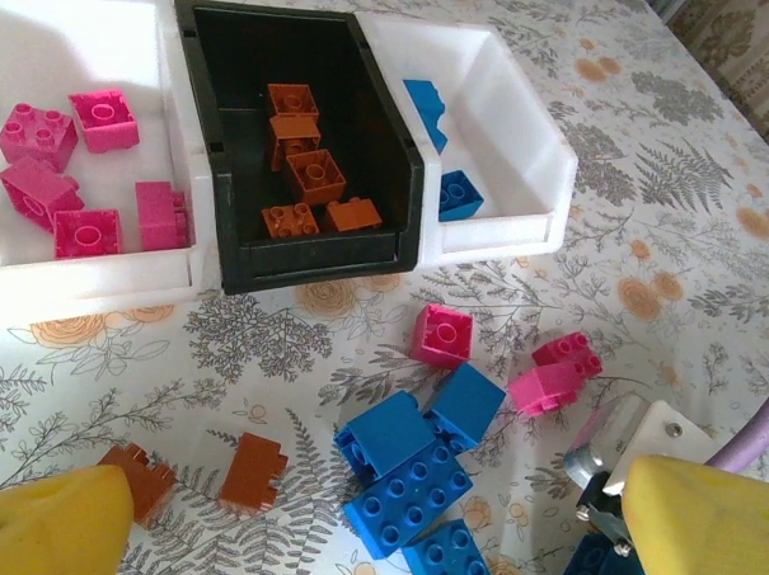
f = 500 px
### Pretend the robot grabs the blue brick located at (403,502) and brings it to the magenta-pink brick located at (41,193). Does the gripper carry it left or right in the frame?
left

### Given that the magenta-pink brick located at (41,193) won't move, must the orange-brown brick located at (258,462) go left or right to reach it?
left

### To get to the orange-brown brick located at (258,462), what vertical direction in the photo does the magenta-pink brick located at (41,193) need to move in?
down

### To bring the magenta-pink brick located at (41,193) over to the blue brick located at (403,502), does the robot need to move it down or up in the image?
down

